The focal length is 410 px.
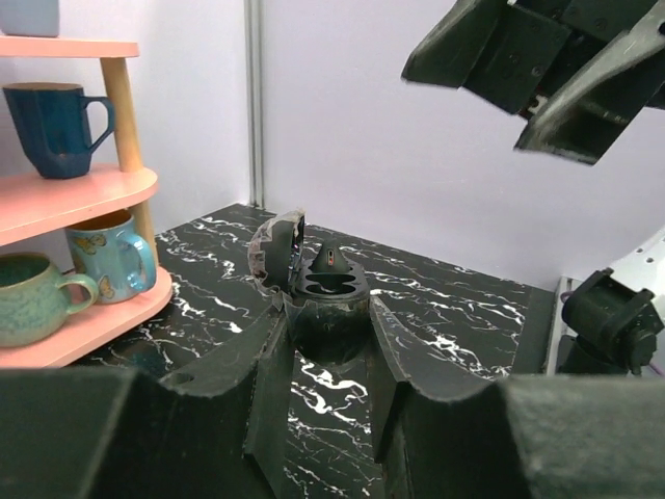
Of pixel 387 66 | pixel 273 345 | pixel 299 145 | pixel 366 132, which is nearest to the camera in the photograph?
pixel 273 345

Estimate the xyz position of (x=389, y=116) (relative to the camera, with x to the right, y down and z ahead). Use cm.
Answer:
(11.1, -27.5, 81.6)

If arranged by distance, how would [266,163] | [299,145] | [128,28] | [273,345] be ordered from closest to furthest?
[273,345], [128,28], [299,145], [266,163]

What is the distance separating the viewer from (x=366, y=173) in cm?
88.9

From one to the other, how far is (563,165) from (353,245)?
41.0 centimetres

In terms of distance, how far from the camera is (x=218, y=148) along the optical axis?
36.42 inches

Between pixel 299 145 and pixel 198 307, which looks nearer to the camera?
pixel 198 307

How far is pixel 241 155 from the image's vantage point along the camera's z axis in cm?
99.8

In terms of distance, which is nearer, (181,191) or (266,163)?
(181,191)

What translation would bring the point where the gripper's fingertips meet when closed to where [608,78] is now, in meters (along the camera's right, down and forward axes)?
(0.130, -0.101, 0.038)

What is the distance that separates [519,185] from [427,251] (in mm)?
228

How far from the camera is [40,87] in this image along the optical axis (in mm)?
472

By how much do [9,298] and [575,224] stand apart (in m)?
0.848

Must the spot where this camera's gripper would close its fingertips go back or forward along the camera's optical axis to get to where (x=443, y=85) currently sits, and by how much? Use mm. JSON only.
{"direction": "forward", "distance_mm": 74}

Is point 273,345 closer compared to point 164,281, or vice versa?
point 273,345

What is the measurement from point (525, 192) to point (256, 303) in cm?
52.3

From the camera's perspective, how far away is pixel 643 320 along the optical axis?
16.32 inches

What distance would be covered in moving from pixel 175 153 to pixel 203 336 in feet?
1.437

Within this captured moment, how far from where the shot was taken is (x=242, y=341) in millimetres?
98

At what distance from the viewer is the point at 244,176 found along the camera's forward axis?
1030 millimetres

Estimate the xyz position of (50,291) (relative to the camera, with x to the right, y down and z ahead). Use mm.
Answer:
(-334, 45, 472)

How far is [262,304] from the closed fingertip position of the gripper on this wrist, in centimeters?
50.3

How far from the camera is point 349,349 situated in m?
0.118

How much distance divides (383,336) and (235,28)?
36.81 inches

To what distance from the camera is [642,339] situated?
1.353 feet

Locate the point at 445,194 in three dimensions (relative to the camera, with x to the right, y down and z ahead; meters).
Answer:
(0.224, -0.118, 0.817)

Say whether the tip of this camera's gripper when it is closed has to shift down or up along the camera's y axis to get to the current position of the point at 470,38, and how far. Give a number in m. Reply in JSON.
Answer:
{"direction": "up", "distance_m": 0.133}
